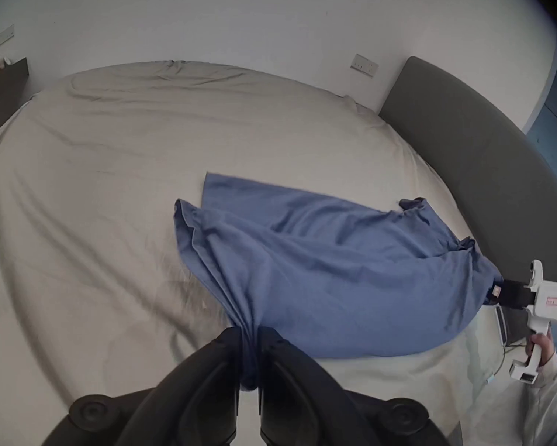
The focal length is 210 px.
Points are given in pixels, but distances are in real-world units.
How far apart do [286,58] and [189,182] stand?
1020mm

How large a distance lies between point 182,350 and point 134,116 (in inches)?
21.22

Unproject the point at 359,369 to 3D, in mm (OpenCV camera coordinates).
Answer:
(117, 193, 226)

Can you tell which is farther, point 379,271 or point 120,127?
point 120,127

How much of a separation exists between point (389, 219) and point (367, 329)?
253mm

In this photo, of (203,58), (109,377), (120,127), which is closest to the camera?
(109,377)

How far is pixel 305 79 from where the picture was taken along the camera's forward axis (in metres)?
1.023

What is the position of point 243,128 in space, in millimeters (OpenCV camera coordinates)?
(-81, -235, 482)

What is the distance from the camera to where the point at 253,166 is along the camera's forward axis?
15.75 inches

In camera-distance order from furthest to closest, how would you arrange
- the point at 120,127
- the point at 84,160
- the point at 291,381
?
the point at 120,127 → the point at 84,160 → the point at 291,381

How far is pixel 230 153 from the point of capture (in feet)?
1.320

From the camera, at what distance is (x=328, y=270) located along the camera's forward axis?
250 mm

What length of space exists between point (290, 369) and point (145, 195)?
31.7 cm

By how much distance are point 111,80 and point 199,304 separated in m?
0.933

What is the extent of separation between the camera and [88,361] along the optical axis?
0.411 ft

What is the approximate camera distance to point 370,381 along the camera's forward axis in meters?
0.220

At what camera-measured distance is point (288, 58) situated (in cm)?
90.7

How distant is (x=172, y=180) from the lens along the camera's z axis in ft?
1.034

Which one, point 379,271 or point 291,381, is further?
point 379,271

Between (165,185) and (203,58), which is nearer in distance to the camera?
(165,185)

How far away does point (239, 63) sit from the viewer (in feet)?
2.904

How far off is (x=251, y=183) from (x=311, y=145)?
0.275 m

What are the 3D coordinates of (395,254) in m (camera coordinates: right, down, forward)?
(0.205, 0.050, 0.329)
